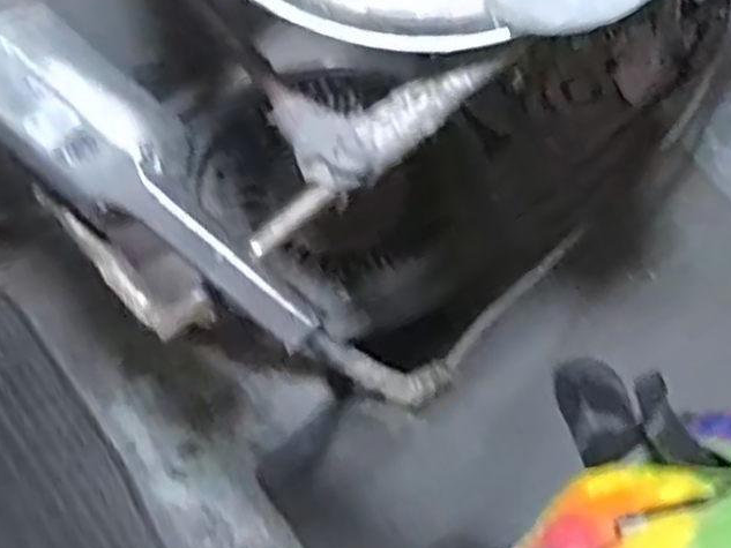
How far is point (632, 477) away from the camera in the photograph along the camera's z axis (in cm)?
53.7

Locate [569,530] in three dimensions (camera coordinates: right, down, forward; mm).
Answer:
(130, 157, 542)

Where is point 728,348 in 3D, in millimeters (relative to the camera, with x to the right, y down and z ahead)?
(553, 116, 1236)

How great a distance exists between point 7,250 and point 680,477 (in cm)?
118.3

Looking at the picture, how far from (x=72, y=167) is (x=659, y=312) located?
2.994ft

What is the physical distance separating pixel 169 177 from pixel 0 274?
902mm

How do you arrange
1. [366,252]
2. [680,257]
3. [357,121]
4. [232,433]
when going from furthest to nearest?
[232,433] → [680,257] → [366,252] → [357,121]

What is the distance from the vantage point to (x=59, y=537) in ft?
4.648

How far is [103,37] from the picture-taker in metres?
1.032

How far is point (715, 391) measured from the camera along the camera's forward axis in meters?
1.232

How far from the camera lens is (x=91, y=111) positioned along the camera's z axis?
0.626 m

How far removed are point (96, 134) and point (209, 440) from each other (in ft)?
2.715

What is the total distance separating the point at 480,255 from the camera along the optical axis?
1.176 meters

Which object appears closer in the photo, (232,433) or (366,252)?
(366,252)

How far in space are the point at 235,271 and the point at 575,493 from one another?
0.917 feet

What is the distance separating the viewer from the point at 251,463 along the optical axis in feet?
4.512

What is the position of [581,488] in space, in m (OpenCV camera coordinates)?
(0.147, 0.142, 0.576)

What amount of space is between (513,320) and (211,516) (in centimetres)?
52.2

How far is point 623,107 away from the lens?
1.090 m

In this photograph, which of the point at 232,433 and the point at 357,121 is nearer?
the point at 357,121

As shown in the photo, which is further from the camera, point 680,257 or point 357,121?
point 680,257

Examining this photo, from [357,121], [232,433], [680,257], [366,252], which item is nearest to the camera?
[357,121]

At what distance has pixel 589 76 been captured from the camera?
1066 millimetres
